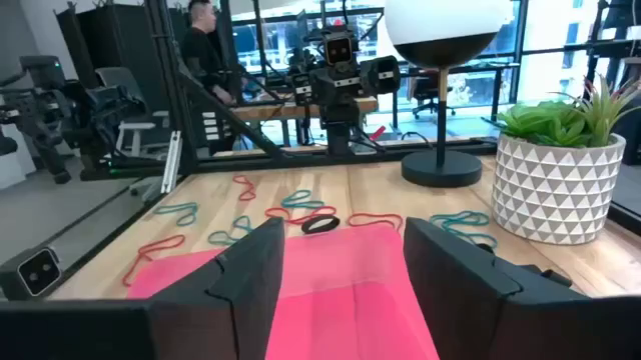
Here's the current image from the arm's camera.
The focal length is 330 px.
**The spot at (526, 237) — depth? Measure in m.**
0.416 metres.

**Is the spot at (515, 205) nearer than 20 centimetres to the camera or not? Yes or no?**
No.

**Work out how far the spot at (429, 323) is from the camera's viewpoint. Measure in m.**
0.089 metres.

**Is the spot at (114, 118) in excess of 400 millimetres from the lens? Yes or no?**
Yes.

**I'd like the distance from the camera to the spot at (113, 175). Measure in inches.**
31.9 inches.

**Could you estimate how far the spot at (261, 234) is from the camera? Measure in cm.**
9.0 centimetres.

